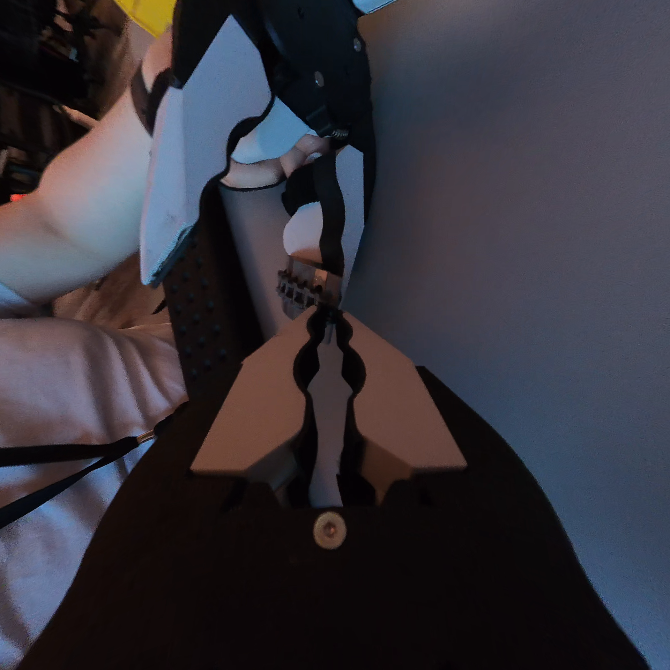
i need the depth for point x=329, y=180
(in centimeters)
Somewhere near 14.9 cm.
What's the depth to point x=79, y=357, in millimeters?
I'd say 276 mm.
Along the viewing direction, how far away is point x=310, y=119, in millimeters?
I'd say 142 mm.
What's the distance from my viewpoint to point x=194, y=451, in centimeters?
6.8 cm, roughly.
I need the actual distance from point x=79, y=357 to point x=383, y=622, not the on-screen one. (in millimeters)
350 mm or so.
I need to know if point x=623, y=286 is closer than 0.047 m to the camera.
No.
